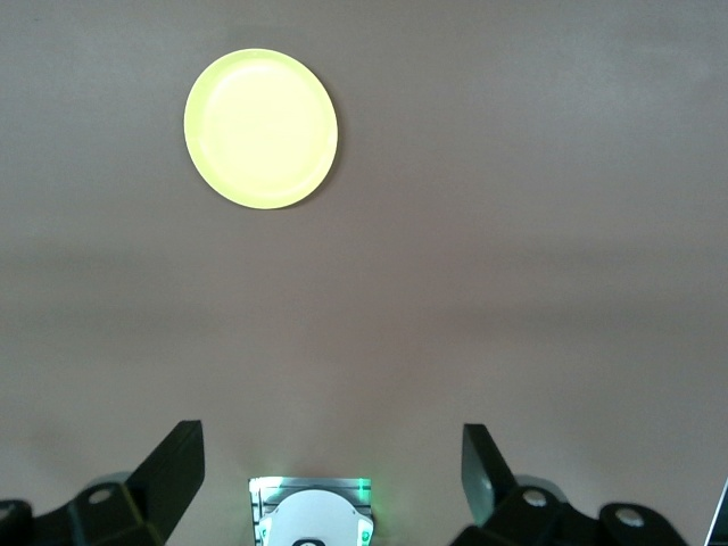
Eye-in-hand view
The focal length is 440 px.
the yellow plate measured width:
7 inches.
